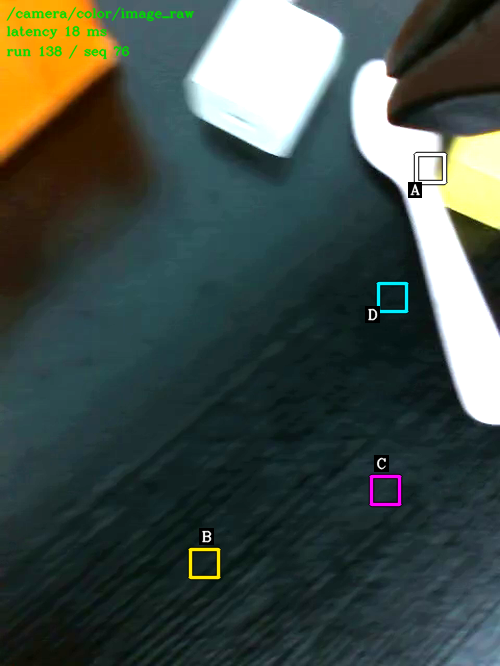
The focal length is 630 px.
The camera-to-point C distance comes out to 25 cm.
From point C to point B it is 8 cm.
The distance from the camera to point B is 25 cm.
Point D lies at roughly 27 cm from the camera.
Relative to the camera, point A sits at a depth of 28 cm.
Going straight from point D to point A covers 6 cm.
